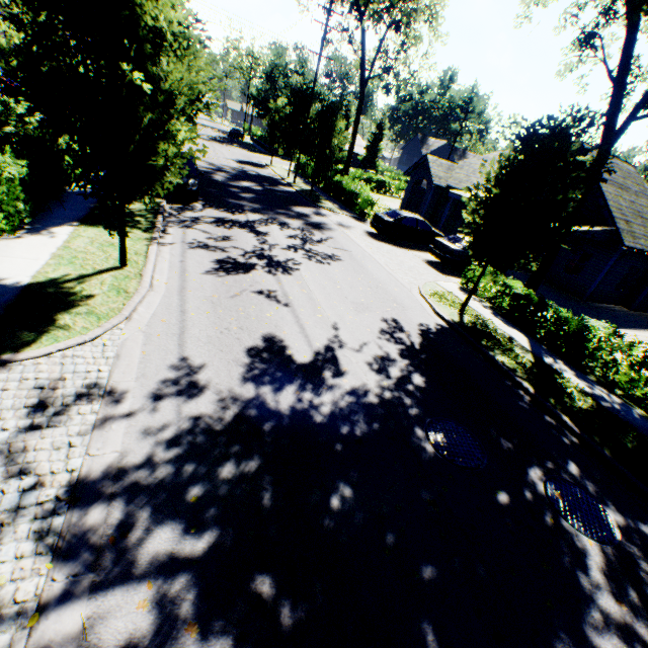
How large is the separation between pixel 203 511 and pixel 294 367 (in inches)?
126

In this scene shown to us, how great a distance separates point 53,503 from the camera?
3.46 meters

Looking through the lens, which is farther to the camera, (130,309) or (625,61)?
(625,61)

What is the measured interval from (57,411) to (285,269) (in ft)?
24.9

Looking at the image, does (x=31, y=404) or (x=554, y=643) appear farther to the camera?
(x=31, y=404)

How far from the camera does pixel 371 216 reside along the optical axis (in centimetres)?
2491

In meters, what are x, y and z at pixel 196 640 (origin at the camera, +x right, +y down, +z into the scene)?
(-1.13, 2.82, 2.88)

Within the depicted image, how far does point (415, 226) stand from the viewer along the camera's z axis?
62.1 feet

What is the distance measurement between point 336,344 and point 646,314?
2412 centimetres

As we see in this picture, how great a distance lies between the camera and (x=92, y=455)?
4000mm

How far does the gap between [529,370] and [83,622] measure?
33.2 ft

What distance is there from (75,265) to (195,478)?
6283 mm

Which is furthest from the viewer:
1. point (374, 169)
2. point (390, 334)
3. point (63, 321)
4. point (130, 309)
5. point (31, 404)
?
point (374, 169)

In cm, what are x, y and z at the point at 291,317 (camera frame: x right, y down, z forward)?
(-84, -17, 830)

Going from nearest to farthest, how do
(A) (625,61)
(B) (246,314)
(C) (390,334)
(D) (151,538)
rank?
(D) (151,538) → (B) (246,314) → (C) (390,334) → (A) (625,61)

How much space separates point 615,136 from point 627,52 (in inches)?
90.2

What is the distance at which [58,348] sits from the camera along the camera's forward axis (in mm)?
5230

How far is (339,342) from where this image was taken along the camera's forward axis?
7.86m

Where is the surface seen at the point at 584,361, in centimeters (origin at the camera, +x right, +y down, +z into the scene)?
(807, 118, 1003)

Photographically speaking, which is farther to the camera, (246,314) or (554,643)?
(246,314)

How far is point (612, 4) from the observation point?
30.9 feet

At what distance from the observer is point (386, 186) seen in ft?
137

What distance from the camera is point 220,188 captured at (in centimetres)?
1908
